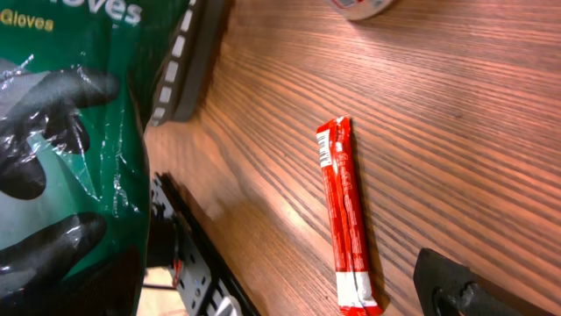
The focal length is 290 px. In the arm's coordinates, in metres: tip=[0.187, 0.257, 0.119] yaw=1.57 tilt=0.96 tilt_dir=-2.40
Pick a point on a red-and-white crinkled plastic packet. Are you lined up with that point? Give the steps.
Red-and-white crinkled plastic packet: pixel (355, 290)
Spot straight below the gripper: (416, 242)
Error right in the picture ≈ -0.040 m
Error up in the picture ≈ -0.033 m
Picture right, in the arm's axes = (cos(yaw), sin(yaw)) = (cos(1.57), sin(1.57)) = (0.001, 1.000)
Picture up, in the arm's axes = (-sin(yaw), cos(yaw)) = (-1.000, 0.001)
Move = error right * picture right + error up * picture up = -0.040 * (0.001, 1.000) + (-0.033) * (-1.000, 0.001) = (0.033, -0.040) m
Goal = tip + move = (0.187, 0.257) + (0.033, -0.040) = (0.220, 0.217) m
Distance to move = sqrt(0.033^2 + (-0.040)^2) = 0.052 m
Lined up (within 0.02 m)? 0.052 >= 0.02, so no
